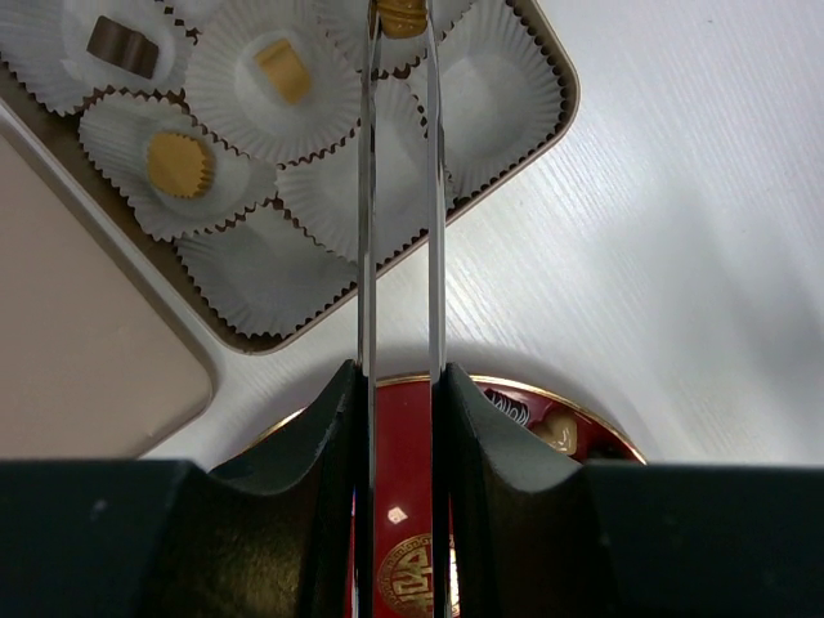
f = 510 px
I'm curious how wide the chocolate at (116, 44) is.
~1.6 centimeters.
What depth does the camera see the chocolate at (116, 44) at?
~20.7 centimeters.
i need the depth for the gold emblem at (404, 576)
~31.9 centimeters.
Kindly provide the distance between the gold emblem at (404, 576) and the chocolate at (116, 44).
~32.3 centimeters.
